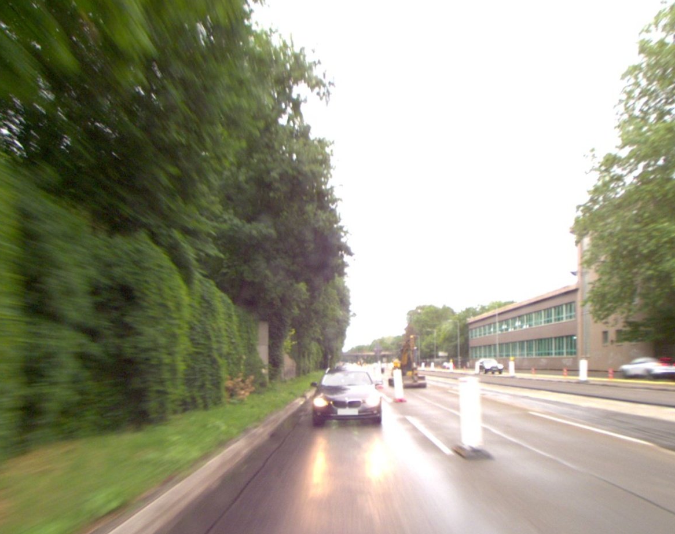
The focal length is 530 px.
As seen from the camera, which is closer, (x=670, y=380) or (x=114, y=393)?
(x=114, y=393)

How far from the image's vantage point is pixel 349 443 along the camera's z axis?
10.5m

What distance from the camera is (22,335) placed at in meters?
7.81

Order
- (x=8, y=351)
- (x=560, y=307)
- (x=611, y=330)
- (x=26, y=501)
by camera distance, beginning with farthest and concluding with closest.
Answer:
(x=560, y=307) > (x=611, y=330) > (x=8, y=351) > (x=26, y=501)

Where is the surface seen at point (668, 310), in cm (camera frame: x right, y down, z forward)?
(2559, 350, 4039)

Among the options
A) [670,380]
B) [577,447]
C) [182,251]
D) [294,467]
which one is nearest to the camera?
[294,467]

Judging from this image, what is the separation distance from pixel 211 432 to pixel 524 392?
57.9 feet

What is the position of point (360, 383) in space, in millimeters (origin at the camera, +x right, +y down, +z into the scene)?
(669, 3353, 14692)

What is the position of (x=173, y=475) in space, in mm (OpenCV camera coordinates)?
(-2207, 2775, 6695)

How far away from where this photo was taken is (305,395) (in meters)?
23.9

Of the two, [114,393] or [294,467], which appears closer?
[294,467]

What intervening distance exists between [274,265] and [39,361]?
19.9 m

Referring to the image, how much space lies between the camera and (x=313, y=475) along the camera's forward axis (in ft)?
24.7

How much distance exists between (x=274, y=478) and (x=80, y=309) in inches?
183

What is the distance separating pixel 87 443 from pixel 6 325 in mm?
4491

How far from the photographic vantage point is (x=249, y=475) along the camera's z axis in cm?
767

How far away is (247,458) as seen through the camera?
9129 millimetres

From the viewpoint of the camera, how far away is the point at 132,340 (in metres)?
11.4

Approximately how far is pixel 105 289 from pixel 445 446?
7.80 metres

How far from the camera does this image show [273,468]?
8.24 metres

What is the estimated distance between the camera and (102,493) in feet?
19.0

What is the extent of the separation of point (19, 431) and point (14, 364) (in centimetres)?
155

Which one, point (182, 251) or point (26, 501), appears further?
point (182, 251)
